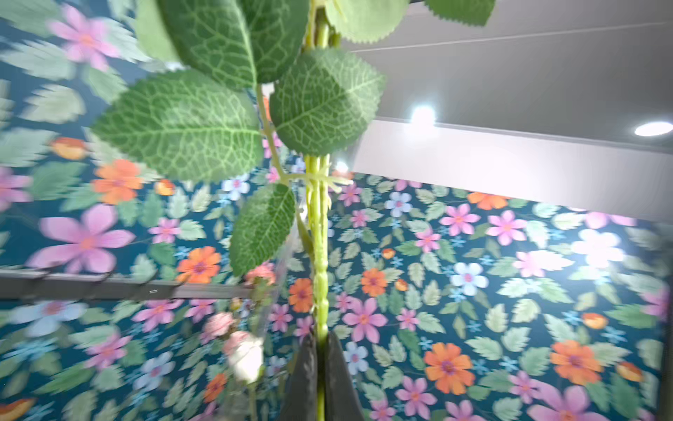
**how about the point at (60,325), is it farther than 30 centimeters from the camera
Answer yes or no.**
Yes.

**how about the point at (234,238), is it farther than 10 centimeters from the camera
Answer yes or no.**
No.

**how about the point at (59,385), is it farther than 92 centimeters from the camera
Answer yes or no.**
No.

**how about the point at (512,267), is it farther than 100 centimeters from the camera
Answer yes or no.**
No.

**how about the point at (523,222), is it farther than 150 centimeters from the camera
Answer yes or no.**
No.

